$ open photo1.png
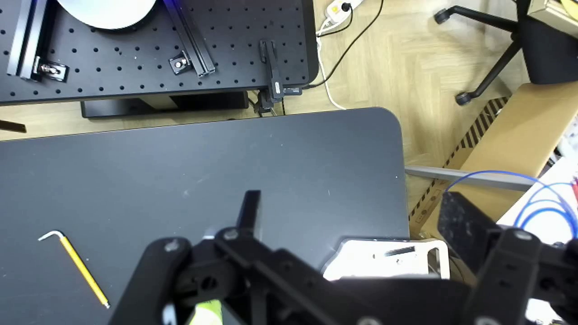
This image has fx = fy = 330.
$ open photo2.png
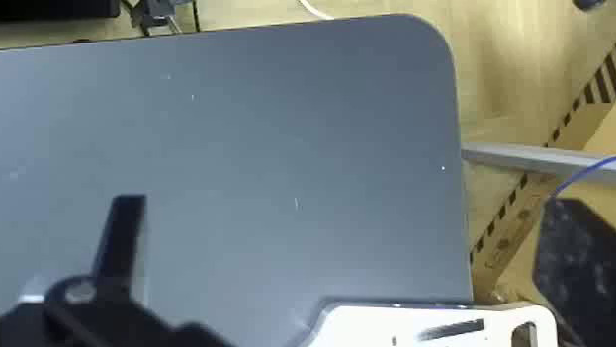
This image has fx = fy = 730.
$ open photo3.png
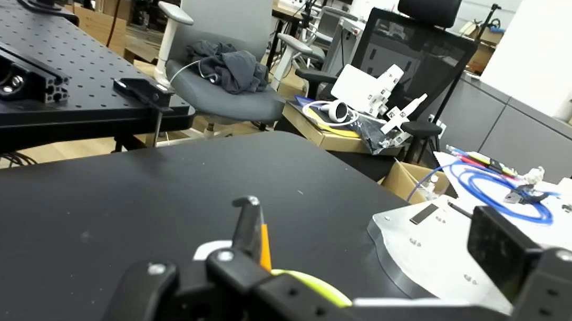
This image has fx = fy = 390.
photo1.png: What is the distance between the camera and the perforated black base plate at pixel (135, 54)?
52.8 cm, roughly.
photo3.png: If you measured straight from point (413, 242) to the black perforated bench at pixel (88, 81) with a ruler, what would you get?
About 47.7 cm, straight-line.
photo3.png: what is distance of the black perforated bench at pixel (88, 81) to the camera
Looks like 53.8 cm.
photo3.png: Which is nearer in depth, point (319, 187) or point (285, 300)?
Point (285, 300) is closest.
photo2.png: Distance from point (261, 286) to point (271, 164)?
I get 11.0 cm.
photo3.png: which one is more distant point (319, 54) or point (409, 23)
The more distant is point (319, 54).
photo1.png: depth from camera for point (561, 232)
82.8 cm from the camera.
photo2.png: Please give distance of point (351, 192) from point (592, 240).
Around 53.4 cm.
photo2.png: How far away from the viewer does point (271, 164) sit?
That's 64.8 cm.
